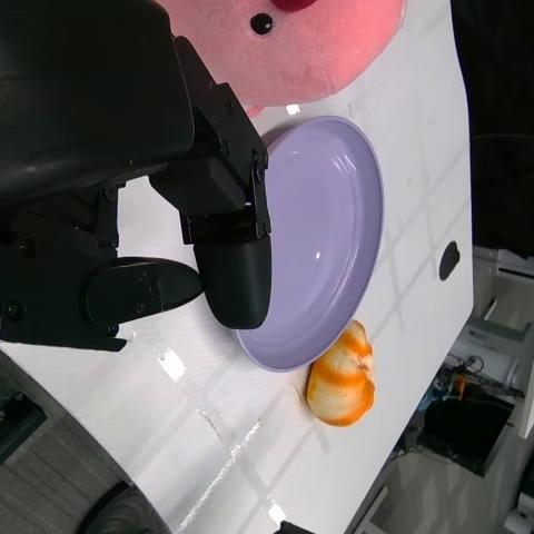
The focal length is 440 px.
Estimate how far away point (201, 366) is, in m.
0.33
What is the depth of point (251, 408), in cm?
39.1
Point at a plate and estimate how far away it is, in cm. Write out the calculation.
Position in the image: (325, 189)
Endpoints: (293, 369), (339, 117)
Span in pixels = √((339 - 293)² + (369 - 117)²) = 256 px
Physical span ≈ 20.3 cm
Depth = focal length × physical span / span in pixels = 440 × 20.3 / 256 = 34.9 cm
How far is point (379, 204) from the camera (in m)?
0.40
